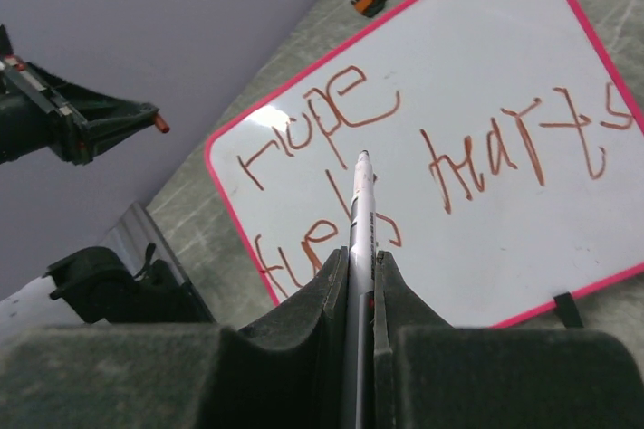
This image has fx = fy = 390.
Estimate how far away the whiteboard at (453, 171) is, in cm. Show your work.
Actual size ≈ 34.7 cm
Edge pixels: (259, 269), (625, 86)
Apparent size = sqrt((625 - 259)^2 + (269 - 86)^2) = 409 px
Depth = focal length * actual size / apparent size = 390 * 34.7 / 409 = 33.1 cm
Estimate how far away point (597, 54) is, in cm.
29.3
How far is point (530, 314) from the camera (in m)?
0.319
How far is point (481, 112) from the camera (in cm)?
31.8
